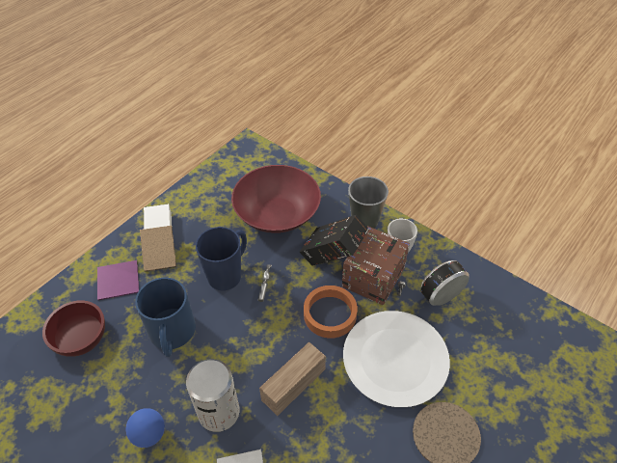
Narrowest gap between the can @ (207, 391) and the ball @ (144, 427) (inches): 1.9 in
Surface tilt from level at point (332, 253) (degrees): 90°
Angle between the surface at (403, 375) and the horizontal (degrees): 0°
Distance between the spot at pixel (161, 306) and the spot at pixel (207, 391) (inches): 10.1 in
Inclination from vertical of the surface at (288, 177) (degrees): 34°
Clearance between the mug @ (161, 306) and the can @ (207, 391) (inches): 3.2 in
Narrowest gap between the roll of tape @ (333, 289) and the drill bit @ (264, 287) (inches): 3.0 in
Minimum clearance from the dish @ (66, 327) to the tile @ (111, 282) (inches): 1.0 in
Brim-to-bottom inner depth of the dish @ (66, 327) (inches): 1.0 in
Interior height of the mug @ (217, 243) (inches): 3.6 in
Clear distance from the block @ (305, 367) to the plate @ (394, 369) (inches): 1.2 in
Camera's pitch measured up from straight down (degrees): 39°
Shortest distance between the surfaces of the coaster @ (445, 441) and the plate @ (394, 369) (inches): 0.4 in
